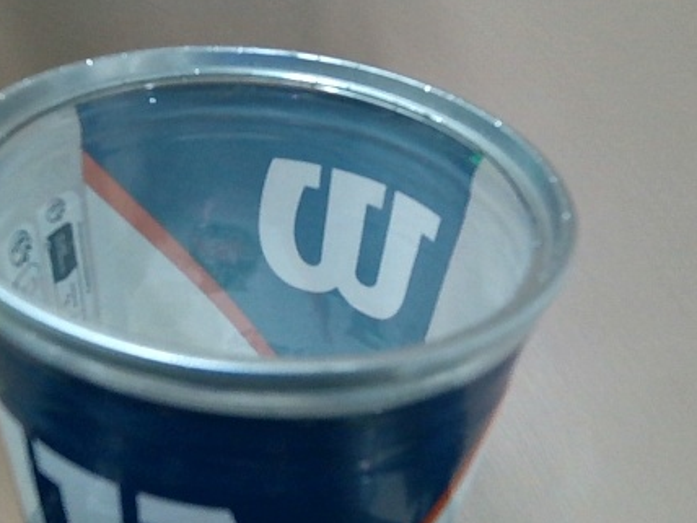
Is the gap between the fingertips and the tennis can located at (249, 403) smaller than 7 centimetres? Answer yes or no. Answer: No
